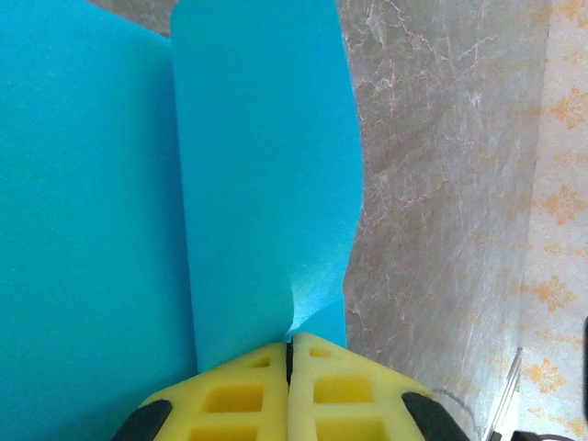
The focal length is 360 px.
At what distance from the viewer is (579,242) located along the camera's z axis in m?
0.543

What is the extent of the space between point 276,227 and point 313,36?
3.7 cm

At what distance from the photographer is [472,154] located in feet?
0.782

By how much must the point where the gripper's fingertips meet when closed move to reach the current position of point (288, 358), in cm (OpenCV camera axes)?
(-0.2, -0.5, -1.7)

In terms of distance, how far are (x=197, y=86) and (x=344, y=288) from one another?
3.36 inches

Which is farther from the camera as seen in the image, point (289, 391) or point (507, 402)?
point (507, 402)

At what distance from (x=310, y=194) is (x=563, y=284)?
0.654 m

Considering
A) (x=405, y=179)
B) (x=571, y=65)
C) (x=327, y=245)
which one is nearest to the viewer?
(x=327, y=245)

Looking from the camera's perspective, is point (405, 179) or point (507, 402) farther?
point (507, 402)

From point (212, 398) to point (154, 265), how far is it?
2.7 cm

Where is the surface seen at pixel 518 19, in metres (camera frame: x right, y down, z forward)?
(0.202, -0.178, 0.316)

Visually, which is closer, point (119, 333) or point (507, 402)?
point (119, 333)

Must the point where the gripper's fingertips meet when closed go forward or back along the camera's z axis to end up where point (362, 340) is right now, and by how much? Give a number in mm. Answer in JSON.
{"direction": "forward", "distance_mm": 46}

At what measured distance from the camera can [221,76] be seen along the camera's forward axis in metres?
0.062

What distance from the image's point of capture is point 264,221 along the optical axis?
0.074m

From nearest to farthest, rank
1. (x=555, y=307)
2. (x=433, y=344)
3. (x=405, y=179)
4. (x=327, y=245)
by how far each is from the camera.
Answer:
(x=327, y=245) < (x=405, y=179) < (x=433, y=344) < (x=555, y=307)

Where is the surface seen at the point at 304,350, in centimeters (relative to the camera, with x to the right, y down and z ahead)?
(0.3, 2.9, 8.0)

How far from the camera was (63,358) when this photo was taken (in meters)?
0.056

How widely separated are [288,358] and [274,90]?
0.178 feet

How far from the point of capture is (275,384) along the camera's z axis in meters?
0.067

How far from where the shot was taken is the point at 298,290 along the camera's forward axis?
0.084 metres

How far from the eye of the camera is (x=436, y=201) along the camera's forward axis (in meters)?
0.191

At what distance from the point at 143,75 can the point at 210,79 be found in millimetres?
11

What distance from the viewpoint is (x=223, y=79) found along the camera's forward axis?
6.2cm

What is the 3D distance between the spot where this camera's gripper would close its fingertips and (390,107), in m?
0.098

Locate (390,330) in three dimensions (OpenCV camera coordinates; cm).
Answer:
(4.4, 4.8, 15.9)

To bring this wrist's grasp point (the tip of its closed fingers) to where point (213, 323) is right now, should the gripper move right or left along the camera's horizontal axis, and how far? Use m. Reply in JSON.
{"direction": "left", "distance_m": 0.017}
